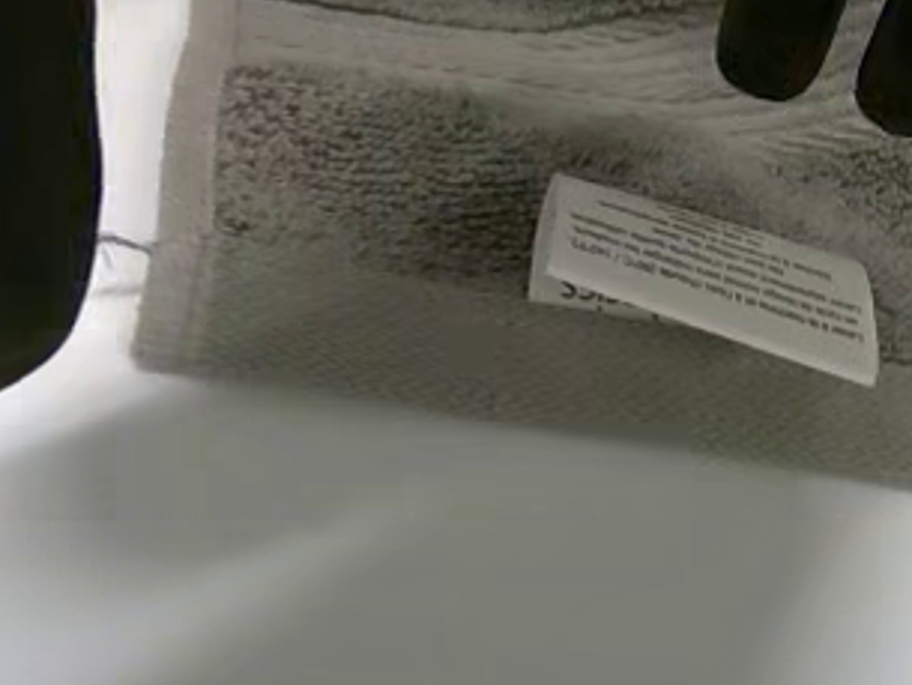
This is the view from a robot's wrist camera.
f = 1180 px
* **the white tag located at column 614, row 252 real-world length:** 0.047 m
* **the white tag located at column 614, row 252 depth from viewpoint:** 0.153 m
